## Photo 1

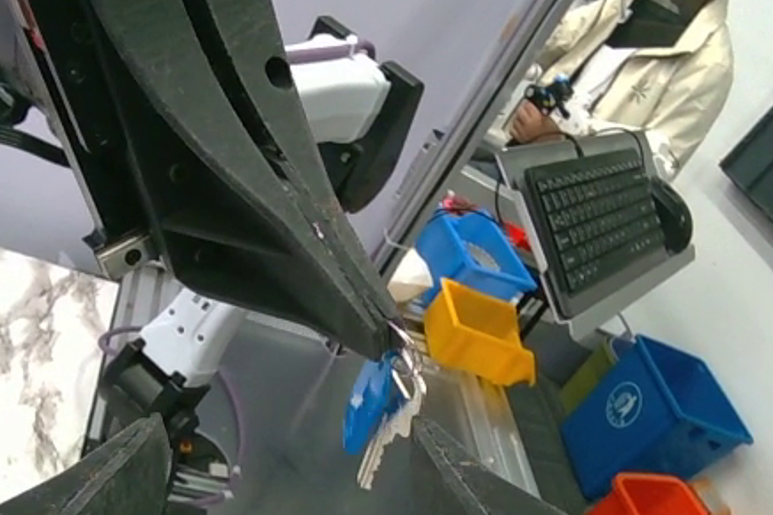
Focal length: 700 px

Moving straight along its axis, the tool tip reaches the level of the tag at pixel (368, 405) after 37 mm.
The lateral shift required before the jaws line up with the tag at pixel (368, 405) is 22 mm right.
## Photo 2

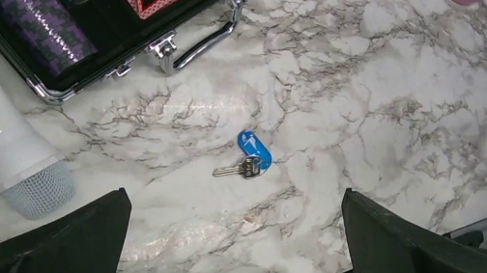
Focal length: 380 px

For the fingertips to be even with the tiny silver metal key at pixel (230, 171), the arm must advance 153 mm.
